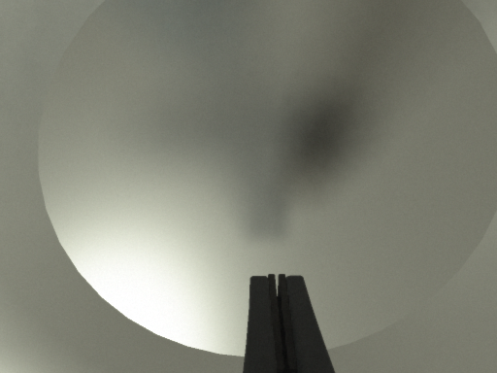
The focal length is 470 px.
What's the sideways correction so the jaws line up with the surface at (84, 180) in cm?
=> 5.4 left
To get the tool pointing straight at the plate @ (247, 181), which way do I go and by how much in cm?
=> 0.8 left, then 2.6 up
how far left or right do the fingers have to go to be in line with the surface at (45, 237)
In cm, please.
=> 6.9 left
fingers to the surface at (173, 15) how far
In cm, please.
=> 7.8
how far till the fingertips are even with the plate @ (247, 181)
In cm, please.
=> 1.7
